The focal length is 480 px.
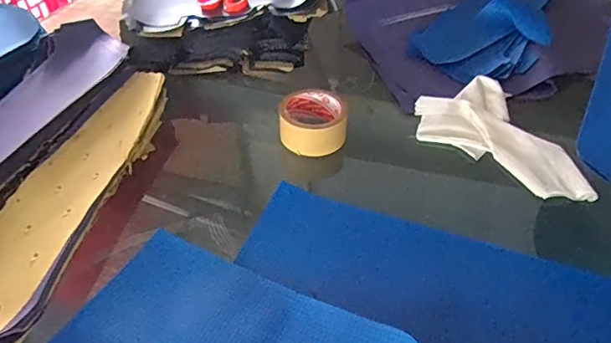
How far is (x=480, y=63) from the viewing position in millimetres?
782

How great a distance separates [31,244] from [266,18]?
17.43 inches

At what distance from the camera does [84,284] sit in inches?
21.02

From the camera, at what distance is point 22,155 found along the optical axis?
0.565 meters

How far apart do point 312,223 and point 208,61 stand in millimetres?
351

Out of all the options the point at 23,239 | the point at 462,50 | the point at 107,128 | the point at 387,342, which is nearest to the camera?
the point at 387,342

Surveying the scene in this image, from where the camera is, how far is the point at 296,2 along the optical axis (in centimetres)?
73.8

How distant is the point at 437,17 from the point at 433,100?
0.245 meters

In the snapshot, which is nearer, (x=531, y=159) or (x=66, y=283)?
(x=66, y=283)

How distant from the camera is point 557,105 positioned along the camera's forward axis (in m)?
0.710

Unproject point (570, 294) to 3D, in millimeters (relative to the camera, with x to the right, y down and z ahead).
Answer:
(269, 125, 488)

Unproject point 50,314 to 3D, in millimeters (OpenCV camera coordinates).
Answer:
(-267, 151, 504)

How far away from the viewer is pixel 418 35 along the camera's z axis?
847 millimetres

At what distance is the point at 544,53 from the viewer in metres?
0.797

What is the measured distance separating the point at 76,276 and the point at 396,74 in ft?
1.792

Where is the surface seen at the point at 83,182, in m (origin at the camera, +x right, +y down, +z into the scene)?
(-0.253, 0.013, 0.547)

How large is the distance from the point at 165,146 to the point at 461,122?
1.368ft

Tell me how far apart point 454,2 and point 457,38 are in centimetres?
10.0

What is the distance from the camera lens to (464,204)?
663mm

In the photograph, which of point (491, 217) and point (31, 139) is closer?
point (31, 139)

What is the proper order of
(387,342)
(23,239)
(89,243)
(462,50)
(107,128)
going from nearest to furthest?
(387,342) → (23,239) → (89,243) → (107,128) → (462,50)

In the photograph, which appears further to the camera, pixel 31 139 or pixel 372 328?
pixel 31 139

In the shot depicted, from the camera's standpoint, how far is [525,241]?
622 mm
